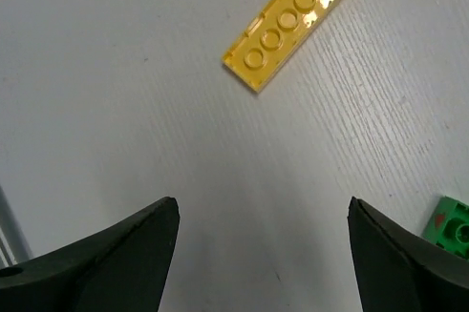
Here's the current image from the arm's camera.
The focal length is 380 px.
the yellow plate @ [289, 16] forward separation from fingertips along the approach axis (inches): 5.6
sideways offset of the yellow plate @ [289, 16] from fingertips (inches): right by 0.5
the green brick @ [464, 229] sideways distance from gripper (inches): right by 4.8
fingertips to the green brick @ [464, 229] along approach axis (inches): 1.3
